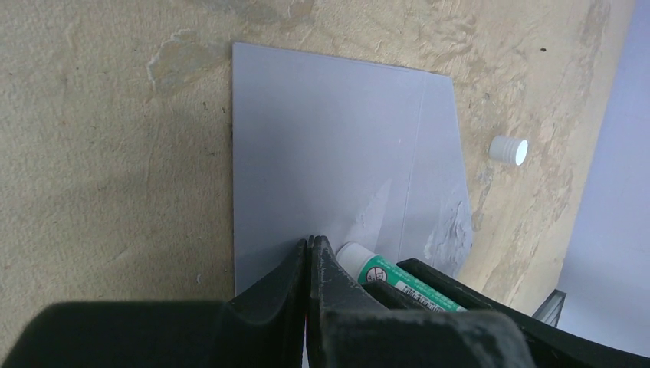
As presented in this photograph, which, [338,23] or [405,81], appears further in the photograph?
[405,81]

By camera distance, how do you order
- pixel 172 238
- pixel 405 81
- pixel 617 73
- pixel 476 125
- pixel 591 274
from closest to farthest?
pixel 172 238 → pixel 405 81 → pixel 476 125 → pixel 617 73 → pixel 591 274

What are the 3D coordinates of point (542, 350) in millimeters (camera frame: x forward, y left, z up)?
(124, -81, -62)

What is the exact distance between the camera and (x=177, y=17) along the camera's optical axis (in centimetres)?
9.6

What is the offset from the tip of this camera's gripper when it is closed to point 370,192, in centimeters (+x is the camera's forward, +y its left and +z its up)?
(2.3, -2.9, 2.1)

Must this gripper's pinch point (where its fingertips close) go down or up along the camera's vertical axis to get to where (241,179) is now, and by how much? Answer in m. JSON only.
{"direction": "up", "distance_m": 0.027}

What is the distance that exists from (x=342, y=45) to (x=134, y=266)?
114mm

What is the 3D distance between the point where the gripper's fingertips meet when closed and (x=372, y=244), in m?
0.047

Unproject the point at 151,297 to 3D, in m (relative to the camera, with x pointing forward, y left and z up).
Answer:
(0.114, 0.062, -0.038)

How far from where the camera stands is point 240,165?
122 millimetres

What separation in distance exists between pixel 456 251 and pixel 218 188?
0.659 feet

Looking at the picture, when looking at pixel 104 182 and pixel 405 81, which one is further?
pixel 405 81

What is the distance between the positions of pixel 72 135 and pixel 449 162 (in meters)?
0.196

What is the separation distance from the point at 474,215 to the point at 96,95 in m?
0.260

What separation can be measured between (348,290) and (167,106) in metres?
0.077

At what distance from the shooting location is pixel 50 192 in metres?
0.088

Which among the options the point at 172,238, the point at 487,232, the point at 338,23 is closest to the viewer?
the point at 172,238

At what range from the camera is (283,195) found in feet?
0.449

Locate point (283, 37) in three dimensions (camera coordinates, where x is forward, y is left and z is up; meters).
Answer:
(0.120, 0.017, 0.055)

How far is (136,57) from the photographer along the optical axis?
9.3 cm

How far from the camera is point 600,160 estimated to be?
0.495 metres

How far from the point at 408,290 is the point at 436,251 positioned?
0.099 meters

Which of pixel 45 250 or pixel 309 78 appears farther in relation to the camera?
pixel 309 78

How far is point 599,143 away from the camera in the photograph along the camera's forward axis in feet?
1.602

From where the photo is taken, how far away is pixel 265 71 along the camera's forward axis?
0.390 feet

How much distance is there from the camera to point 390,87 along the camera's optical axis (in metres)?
0.163

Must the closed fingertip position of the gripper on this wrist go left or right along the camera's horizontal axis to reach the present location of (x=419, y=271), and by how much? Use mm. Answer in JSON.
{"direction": "right", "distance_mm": 50}
